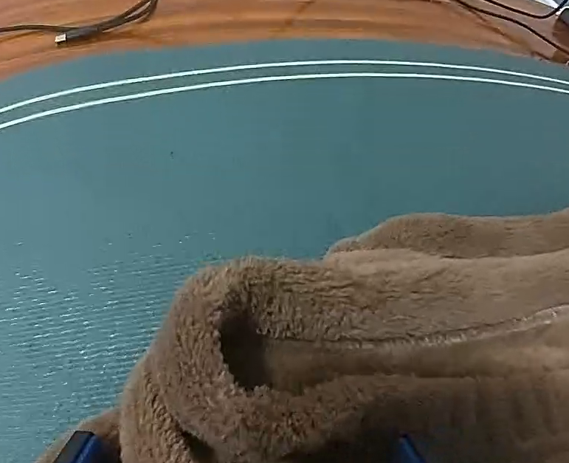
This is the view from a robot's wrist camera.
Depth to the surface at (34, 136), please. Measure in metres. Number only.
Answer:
0.198
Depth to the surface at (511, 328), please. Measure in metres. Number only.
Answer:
0.139
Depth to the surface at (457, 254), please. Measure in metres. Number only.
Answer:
0.158
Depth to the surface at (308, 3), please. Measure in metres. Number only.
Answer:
0.323
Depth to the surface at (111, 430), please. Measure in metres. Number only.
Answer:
0.107
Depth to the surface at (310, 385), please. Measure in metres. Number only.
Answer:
0.114
